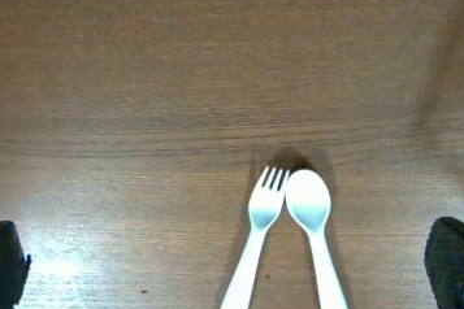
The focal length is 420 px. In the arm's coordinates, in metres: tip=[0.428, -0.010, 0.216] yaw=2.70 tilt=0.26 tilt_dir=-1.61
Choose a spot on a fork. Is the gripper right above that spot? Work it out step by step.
Fork: at (270, 187)
Spot straight below the gripper: (261, 75)
Gap right in the image ≈ 0.008 m
Gap up in the image ≈ -0.088 m
Image right, in the arm's axes = (cos(yaw), sin(yaw)) = (cos(2.70), sin(2.70)) = (-0.904, 0.427)
Image up, in the arm's axes = (-sin(yaw), cos(yaw)) = (-0.427, -0.904)
Move = gap right × image right + gap up × image up = 0.008 × (-0.904, 0.427) + (-0.088) × (-0.427, -0.904) = (0.030, 0.083) m
Target = tip + move = (0.428, -0.010) + (0.030, 0.083) = (0.458, 0.073) m
Distance to move = √(0.030² + 0.083²) = 0.088 m
Lined up (within 0.02 m)? 0.088 ≥ 0.02, so no
